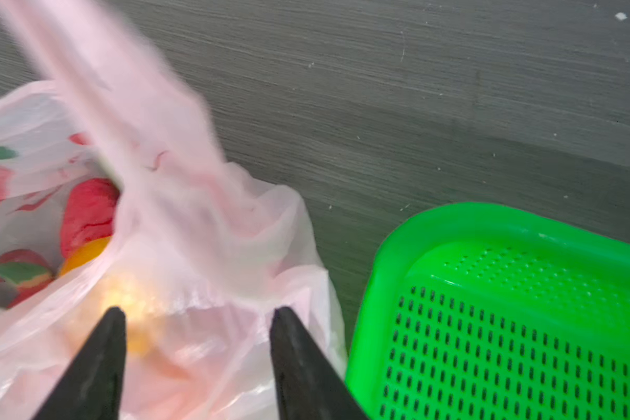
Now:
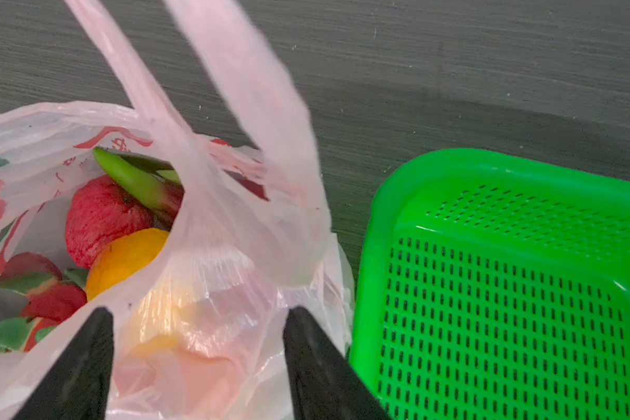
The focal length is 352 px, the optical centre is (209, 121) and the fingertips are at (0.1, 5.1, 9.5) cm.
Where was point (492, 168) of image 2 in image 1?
[522, 230]
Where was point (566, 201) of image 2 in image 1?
[612, 277]
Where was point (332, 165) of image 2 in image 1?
[343, 197]
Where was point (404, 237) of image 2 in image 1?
[417, 285]
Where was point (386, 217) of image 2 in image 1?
[394, 265]
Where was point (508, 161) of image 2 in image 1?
[543, 224]
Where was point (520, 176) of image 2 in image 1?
[556, 243]
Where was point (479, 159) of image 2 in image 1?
[507, 219]
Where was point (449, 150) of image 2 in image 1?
[473, 204]
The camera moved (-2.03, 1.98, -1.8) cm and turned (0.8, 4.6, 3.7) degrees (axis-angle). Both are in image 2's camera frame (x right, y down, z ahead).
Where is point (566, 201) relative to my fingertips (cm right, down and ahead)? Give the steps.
Same point in image 1: (612, 277)
Lens distortion: small, but non-square pixels can throw off triangulation
Estimated depth ≈ 21.5 cm
Right of the camera ≈ 22.0 cm
Down from the camera ≈ 4.5 cm
Offset = (right, down, depth) - fingertips = (22.0, 4.5, 21.5) - (0.1, 5.1, 9.5) = (21.9, -0.6, 12.0) cm
Between the fingers? no
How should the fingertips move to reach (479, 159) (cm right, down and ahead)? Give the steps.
Same point in image 1: (507, 219)
Lens distortion: small, but non-square pixels can throw off triangulation
Estimated depth ≈ 21.9 cm
Right of the camera ≈ 16.9 cm
Down from the camera ≈ 2.2 cm
Offset = (right, down, depth) - fingertips = (16.9, 2.2, 21.9) - (0.1, 5.1, 9.5) = (16.8, -2.9, 12.4) cm
Between the fingers? no
